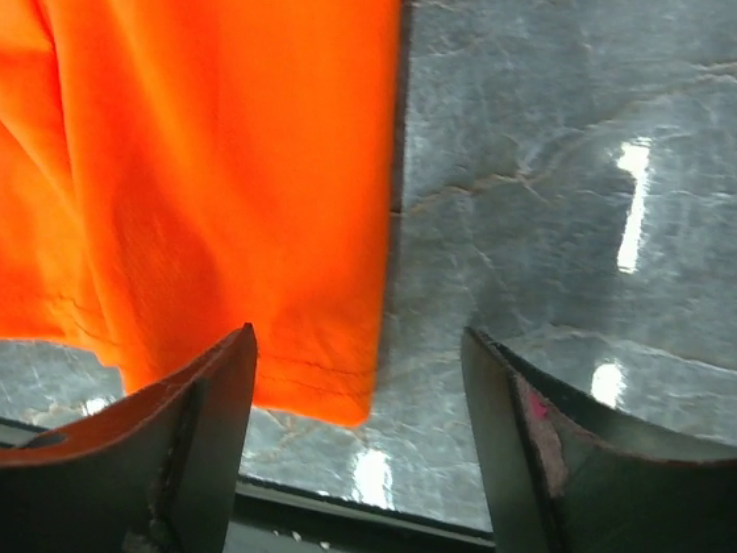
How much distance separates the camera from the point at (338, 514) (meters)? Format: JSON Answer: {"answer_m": 0.189}
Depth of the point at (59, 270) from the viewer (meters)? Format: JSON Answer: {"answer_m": 0.190}
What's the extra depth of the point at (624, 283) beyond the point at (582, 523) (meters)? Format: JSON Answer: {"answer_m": 0.066}
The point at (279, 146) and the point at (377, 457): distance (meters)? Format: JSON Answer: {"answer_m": 0.107}
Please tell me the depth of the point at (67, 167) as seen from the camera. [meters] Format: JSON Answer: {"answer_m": 0.155}
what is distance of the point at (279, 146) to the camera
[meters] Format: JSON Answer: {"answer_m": 0.147}
